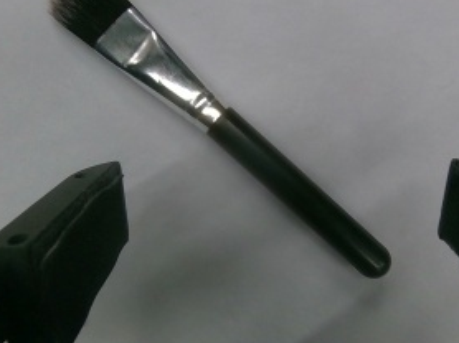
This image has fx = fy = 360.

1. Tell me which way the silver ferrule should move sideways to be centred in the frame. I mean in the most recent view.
right
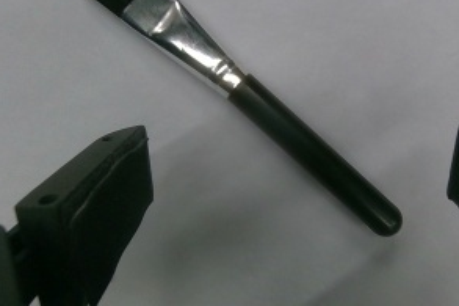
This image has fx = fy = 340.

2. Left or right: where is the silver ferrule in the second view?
left
